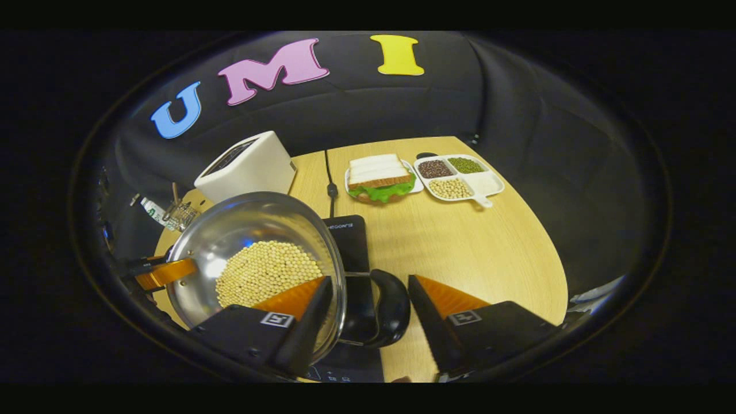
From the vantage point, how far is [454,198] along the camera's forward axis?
250mm

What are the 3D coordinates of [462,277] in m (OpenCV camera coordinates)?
(0.118, 0.080, 0.182)

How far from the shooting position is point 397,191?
271mm

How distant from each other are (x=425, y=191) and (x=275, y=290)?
28.0 centimetres

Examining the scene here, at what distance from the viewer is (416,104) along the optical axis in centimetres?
41.9

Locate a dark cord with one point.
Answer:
(331, 187)

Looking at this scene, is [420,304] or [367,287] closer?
[420,304]

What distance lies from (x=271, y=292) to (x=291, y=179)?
28.6 cm

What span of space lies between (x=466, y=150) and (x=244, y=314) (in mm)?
529

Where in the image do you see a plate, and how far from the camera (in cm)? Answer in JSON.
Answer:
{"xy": [416, 186], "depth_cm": 28.7}

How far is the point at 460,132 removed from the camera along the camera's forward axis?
1.674ft

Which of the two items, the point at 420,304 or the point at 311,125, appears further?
the point at 311,125

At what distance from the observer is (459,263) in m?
0.195

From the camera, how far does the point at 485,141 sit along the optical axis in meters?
0.507

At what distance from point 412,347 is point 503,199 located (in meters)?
0.312

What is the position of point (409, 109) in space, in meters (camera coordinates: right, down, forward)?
(0.136, -0.415, 0.440)

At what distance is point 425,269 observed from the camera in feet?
0.650

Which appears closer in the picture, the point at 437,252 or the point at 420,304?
the point at 420,304

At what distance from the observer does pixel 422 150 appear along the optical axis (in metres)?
0.379
